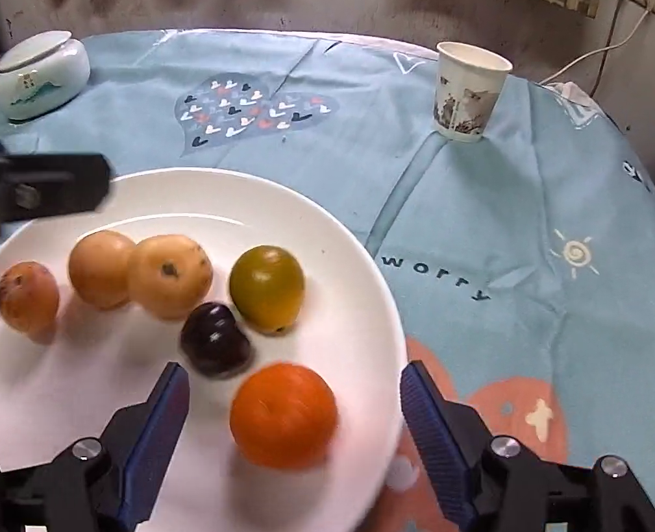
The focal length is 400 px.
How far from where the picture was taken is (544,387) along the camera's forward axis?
0.191 metres

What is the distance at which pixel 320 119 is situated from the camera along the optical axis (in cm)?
35.9

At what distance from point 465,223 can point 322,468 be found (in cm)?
19.2

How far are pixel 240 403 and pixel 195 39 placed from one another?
54.6 cm

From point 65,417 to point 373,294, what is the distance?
0.562 feet

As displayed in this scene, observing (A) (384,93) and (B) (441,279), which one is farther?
(A) (384,93)

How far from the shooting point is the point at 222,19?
0.918 meters

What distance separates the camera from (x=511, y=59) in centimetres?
83.6

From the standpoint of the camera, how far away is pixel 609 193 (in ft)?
0.972

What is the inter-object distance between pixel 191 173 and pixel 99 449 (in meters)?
0.207

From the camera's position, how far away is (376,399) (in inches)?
6.45

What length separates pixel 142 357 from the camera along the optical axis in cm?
18.9

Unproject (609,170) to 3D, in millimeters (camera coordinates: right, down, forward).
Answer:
(285, -95, 320)

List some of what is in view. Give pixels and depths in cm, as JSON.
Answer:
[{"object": "orange", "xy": [284, 415], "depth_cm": 14.4}]

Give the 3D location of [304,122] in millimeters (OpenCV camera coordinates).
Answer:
(-20, -133, 354)

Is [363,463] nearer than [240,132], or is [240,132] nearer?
[363,463]

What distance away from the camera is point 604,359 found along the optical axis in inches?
7.72

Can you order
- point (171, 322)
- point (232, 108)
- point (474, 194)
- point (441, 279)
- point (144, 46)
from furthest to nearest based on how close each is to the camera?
point (144, 46) → point (232, 108) → point (474, 194) → point (441, 279) → point (171, 322)
